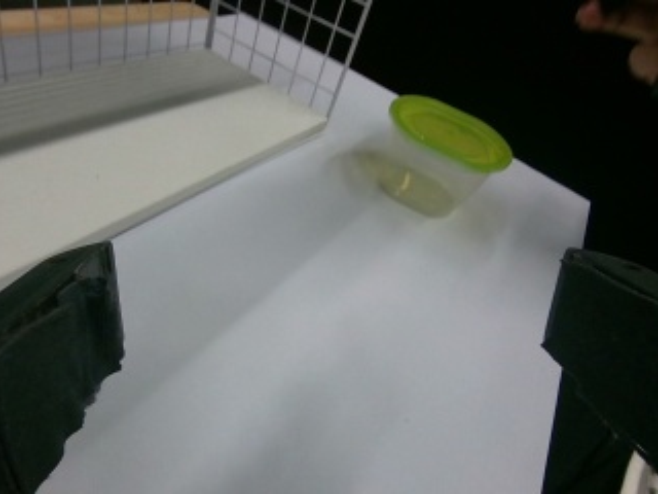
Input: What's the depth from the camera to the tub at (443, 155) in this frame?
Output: About 12.8 inches from the camera.
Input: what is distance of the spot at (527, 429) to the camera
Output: Depth: 9.7 inches.
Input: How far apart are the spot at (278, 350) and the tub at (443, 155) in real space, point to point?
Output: It comes to 7.4 inches.
